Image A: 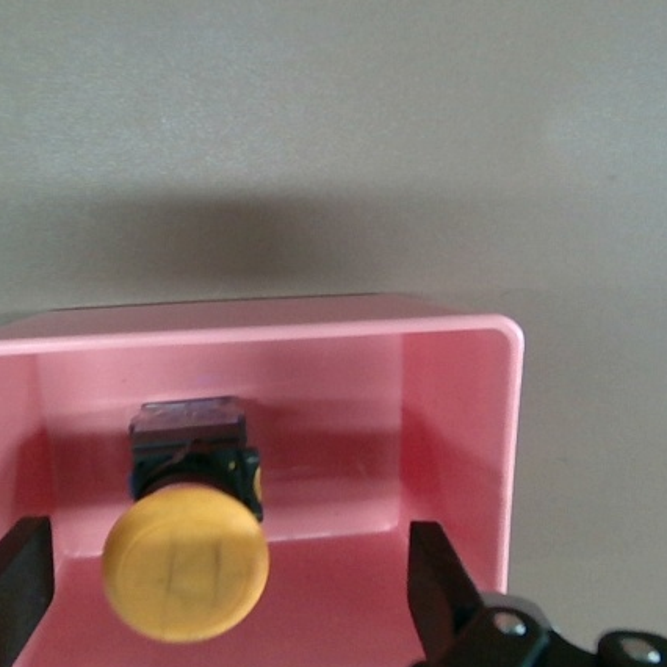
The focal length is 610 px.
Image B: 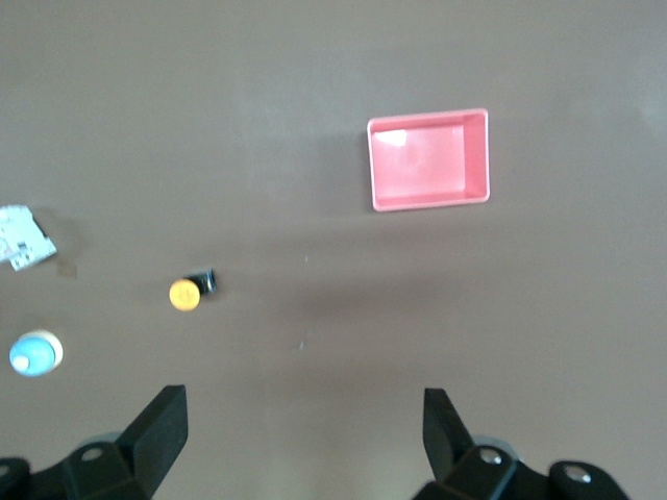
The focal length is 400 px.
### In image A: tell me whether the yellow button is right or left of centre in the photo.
left

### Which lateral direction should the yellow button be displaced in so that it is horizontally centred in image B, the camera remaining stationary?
right

